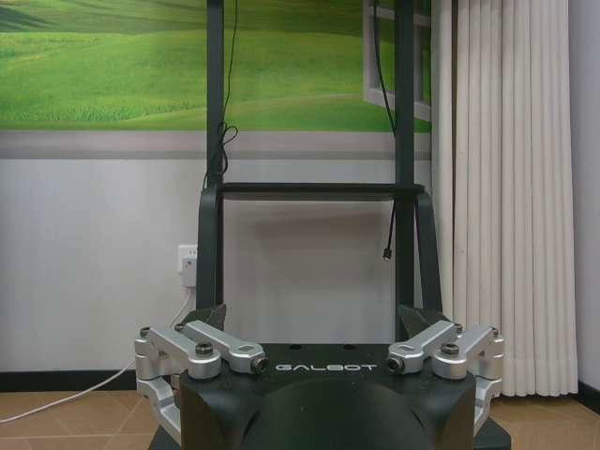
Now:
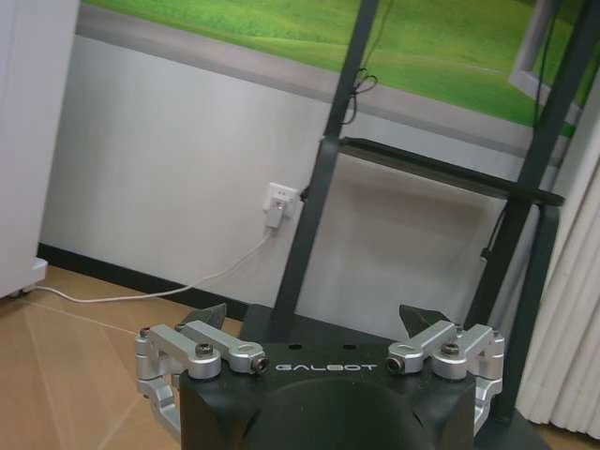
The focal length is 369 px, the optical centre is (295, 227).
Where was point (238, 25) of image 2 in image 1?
[111, 113]
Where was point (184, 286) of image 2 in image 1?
[118, 371]
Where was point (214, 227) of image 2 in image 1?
[135, 303]
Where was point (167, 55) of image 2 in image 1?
[50, 155]
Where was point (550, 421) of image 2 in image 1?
[501, 393]
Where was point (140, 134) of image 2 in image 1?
[40, 234]
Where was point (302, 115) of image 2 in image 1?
[191, 176]
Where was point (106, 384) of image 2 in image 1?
out of view
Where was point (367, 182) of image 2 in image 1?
[268, 219]
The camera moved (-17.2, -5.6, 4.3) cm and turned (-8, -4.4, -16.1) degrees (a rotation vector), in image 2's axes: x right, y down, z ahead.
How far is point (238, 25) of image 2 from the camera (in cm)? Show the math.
Match in image 1: (111, 113)
Lens distortion: small
Corrected for the turn = (111, 113) rotated by (8, 4.4, 16.1) degrees = (181, 14)
Disparity in x = 181 − 238 = -57 px
Pixels from centre = 181 − 295 = -114 px
Depth = (focal length × move right − pixels from centre × move ahead) / disparity = (369 × (-17.2) − (-114) × 4.3) / (-57) = (-6346.8 − (-490.2)) / (-57) = -5856.6 / (-57) = 102.7 cm
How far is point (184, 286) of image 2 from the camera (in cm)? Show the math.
Match in image 1: (118, 371)
Lens distortion: small
Corrected for the turn = (118, 371) rotated by (8, 4.4, 16.1) degrees = (133, 265)
Disparity in x = 133 − 184 = -51 px
Pixels from centre = 133 − 295 = -162 px
Depth = (focal length × move right − pixels from centre × move ahead) / disparity = (369 × (-17.2) − (-162) × 4.3) / (-51) = (-6346.8 − (-696.6)) / (-51) = -5650.2 / (-51) = 110.8 cm
